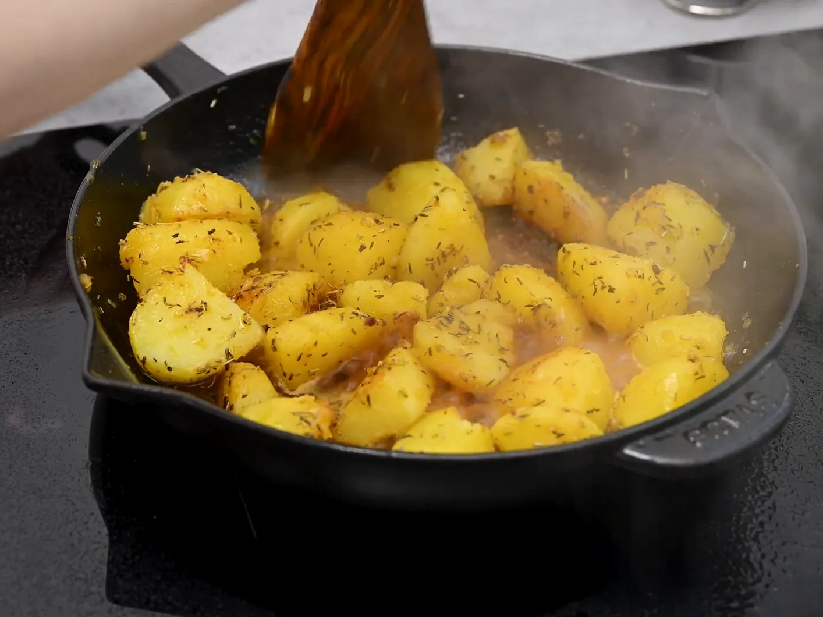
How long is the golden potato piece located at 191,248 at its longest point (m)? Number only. 0.058
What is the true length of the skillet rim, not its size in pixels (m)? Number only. 0.238
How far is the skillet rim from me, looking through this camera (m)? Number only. 0.440
